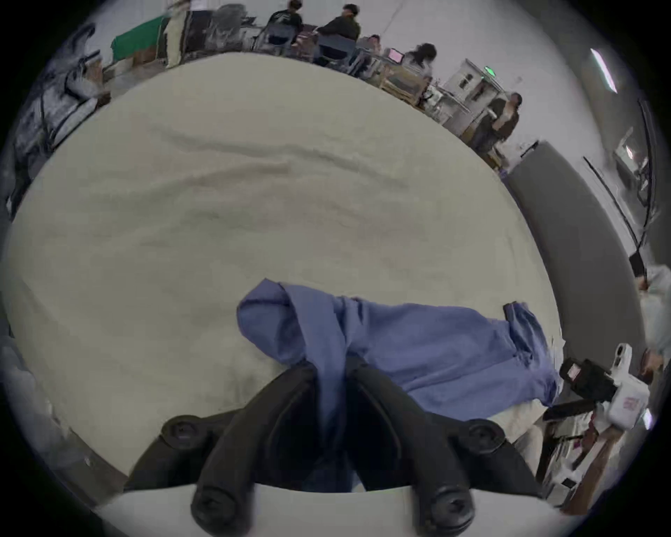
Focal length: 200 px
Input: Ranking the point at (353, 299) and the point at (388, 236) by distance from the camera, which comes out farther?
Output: the point at (388, 236)
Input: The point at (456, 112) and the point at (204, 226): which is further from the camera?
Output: the point at (456, 112)
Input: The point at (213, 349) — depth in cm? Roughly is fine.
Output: 13 cm
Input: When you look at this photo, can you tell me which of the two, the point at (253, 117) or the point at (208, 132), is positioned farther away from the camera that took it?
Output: the point at (253, 117)
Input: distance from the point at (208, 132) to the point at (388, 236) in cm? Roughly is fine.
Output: 31 cm
